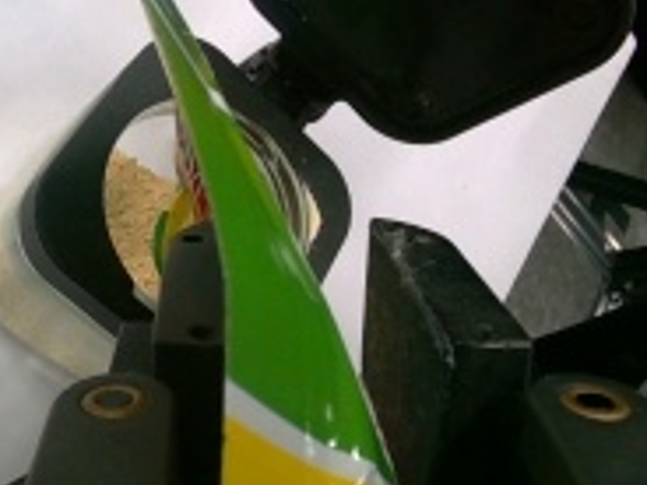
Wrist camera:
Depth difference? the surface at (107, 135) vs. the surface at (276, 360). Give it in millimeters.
98 millimetres.
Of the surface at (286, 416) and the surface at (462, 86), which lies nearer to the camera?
The surface at (286, 416).
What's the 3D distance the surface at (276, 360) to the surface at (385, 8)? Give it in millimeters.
129 millimetres.
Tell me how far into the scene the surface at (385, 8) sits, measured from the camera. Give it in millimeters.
185 millimetres.
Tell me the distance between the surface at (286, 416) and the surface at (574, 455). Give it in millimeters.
26 millimetres.
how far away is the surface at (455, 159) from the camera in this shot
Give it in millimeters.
365 millimetres.
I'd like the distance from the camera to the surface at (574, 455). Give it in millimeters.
71 millimetres.
